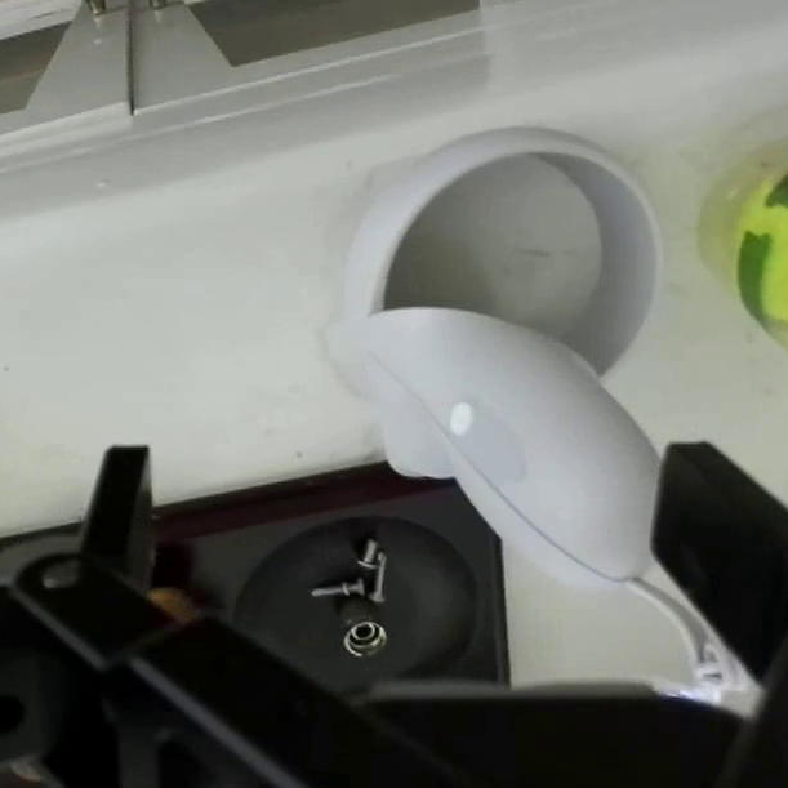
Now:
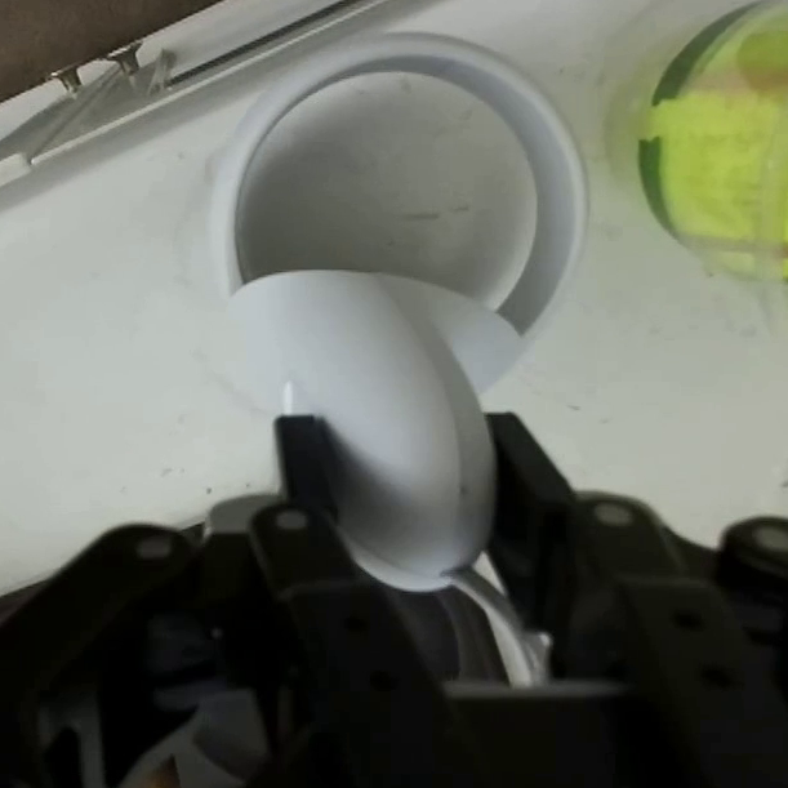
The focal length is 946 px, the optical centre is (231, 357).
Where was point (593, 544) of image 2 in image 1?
on the gripper
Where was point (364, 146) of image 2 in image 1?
[505, 184]
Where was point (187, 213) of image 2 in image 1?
[341, 214]
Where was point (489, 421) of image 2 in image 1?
[651, 460]
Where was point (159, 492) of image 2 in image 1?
[258, 448]
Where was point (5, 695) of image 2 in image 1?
on the gripper
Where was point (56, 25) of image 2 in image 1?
out of view
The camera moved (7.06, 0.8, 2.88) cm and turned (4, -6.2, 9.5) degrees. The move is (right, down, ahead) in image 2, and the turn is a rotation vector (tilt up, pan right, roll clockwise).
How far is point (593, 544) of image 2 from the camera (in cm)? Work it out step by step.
Same point in image 1: it moves with the camera, so can't triangulate
Estimated depth ≈ 12.0 cm
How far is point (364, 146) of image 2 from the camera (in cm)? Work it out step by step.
Same point in image 1: (505, 184)
Lens distortion: small
Corrected for the turn = (505, 184) rotated by (-4, 6.2, -9.5) degrees = (587, 194)
Shift in x = 587 − 364 = 223 px
Pixels from centre = 587 − 231 = 356 px
Depth = (focal length × move right − pixels from centre × move ahead) ÷ shift = (946 × 7.06 − 356 × 2.88) ÷ 223 = (6678.76 − 1025.28) ÷ 223 = 5653.48 ÷ 223 = 25.4 cm
